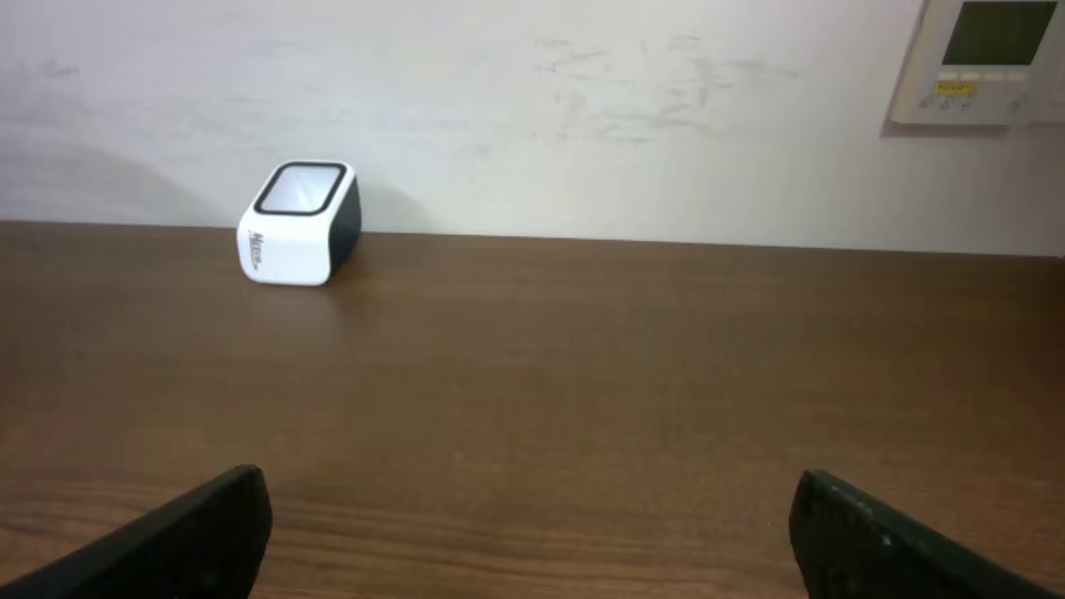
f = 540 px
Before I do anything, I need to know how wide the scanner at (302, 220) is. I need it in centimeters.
11.8 cm
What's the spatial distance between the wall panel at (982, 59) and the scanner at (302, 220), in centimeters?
65.0 cm
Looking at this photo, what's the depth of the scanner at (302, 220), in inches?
19.8 in
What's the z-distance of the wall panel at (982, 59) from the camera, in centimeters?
49.6 cm
